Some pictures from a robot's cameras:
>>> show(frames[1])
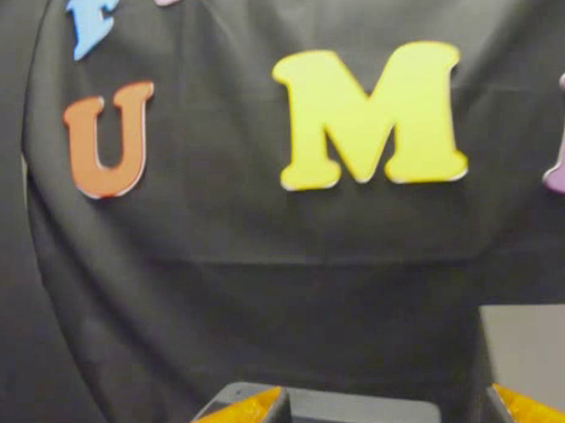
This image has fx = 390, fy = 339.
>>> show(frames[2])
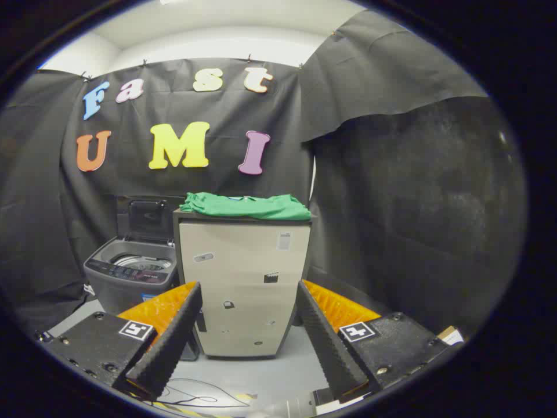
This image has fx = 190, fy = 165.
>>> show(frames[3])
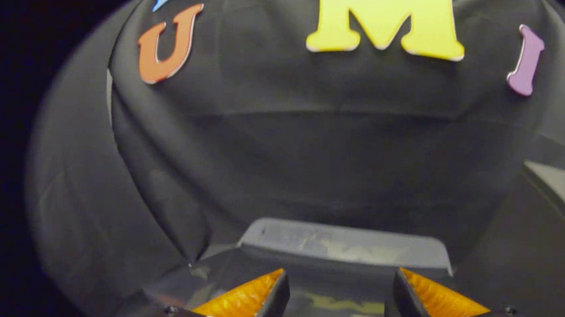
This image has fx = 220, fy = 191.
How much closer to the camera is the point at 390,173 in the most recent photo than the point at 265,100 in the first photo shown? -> 22.1 centimeters.
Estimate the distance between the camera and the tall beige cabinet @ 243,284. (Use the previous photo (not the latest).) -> 47.6 centimeters.
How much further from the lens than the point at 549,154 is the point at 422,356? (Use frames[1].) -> 15.0 centimeters.
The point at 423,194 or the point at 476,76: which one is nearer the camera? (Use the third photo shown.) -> The point at 476,76.
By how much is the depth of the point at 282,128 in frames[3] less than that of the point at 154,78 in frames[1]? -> 26.7 centimeters.
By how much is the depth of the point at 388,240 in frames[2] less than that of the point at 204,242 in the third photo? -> 37.2 centimeters.
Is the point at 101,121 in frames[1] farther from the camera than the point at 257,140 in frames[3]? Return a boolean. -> True
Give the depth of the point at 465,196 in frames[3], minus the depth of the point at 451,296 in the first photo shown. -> -23.5 centimeters.
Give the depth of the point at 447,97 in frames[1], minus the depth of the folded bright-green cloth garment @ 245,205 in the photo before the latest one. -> 12.7 centimeters.
